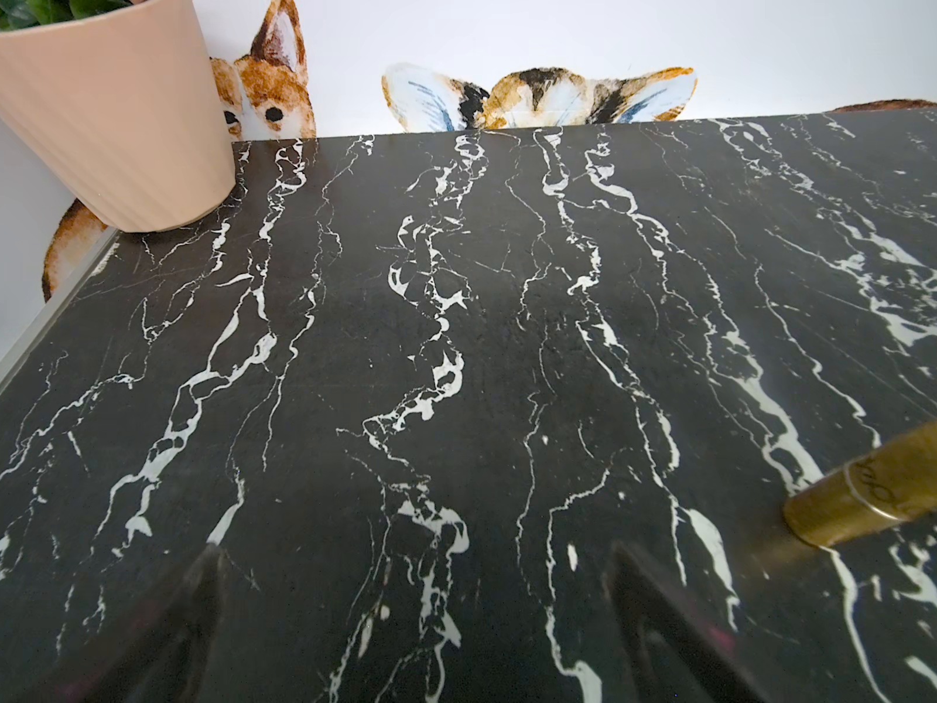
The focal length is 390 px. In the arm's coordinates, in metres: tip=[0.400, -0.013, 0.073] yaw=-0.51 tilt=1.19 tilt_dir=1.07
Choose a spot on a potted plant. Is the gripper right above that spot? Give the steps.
Potted plant: at (93, 74)
Spot straight below the gripper: (429, 613)
Error right in the image ~ -0.174 m
Error up in the image ~ 0.215 m
Image right, in the arm's axes = (cos(yaw), sin(yaw)) = (cos(-0.51), sin(-0.51)) = (0.873, -0.488)
Image up, in the arm's axes = (-sin(yaw), cos(yaw)) = (0.488, 0.873)
Move = error right * image right + error up * image up = -0.174 * (0.873, -0.488) + 0.215 * (0.488, 0.873) = (-0.047, 0.273) m
Target = tip + move = (0.400, -0.013) + (-0.047, 0.273) = (0.353, 0.260) m
Length of the move = sqrt((-0.047)**2 + 0.273**2) = 0.277 m
Lined up (within 0.02 m)? 0.277 >= 0.02, so no
